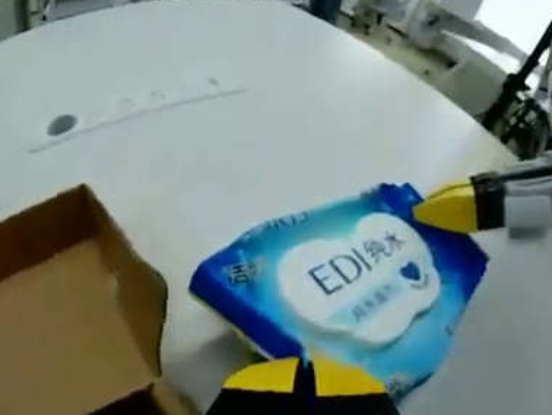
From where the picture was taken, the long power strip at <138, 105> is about 34.2 centimetres away.
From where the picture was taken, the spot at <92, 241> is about 19.5 centimetres away.
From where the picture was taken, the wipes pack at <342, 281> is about 15.2 centimetres away.
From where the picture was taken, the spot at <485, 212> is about 16.0 centimetres away.
